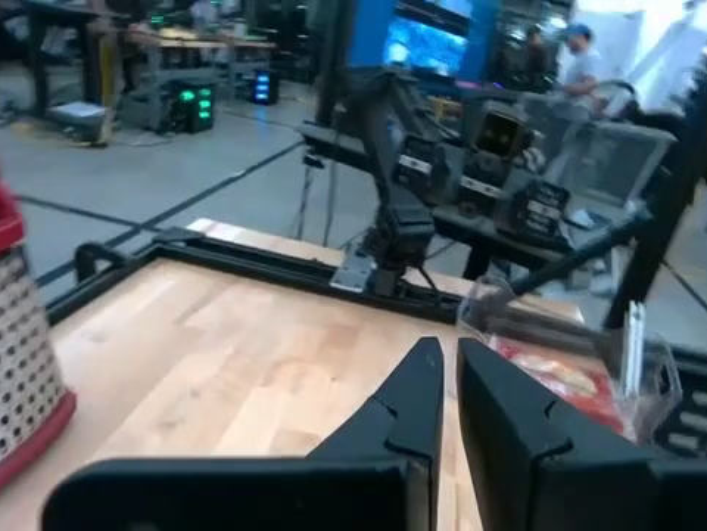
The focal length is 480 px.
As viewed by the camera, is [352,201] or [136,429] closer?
[136,429]

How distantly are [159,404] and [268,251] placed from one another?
14.87 inches

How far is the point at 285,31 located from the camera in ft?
18.730

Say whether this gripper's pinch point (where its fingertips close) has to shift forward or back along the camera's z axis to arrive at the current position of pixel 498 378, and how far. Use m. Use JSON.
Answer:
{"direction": "back", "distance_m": 0.027}

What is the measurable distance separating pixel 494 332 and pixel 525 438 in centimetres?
68.6

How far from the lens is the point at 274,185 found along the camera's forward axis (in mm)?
3988

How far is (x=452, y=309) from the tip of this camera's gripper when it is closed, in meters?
0.650

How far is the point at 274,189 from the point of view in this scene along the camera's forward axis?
3871mm

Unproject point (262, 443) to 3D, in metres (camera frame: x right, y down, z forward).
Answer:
(-0.087, 0.174, 0.476)

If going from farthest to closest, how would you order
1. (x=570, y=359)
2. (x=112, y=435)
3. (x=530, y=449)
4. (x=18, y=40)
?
(x=18, y=40) → (x=570, y=359) → (x=112, y=435) → (x=530, y=449)

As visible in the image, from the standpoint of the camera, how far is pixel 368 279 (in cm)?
77.2

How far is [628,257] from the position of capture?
2.137 feet

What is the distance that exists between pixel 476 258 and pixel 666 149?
3.435 feet

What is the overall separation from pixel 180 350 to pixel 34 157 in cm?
379.7

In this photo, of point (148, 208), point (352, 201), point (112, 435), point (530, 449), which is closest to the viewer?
point (530, 449)

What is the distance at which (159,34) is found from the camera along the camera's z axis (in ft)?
15.190

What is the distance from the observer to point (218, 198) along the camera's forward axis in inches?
137.72

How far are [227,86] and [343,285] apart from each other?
5596 millimetres

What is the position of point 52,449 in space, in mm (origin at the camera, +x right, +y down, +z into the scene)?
(-262, 161, 442)

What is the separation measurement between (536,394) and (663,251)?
2.236 ft

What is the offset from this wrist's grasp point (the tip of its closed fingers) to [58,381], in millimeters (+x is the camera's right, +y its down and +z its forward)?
(-280, 82, 338)

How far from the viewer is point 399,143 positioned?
716 mm

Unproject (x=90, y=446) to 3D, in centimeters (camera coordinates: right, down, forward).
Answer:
(-23.4, 16.2, 45.0)

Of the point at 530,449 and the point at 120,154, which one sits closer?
the point at 530,449

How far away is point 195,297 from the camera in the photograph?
27.49 inches

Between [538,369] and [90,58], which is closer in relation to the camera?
[538,369]

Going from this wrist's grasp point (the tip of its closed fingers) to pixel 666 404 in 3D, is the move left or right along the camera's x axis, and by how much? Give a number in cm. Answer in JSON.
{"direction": "right", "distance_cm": 30.5}
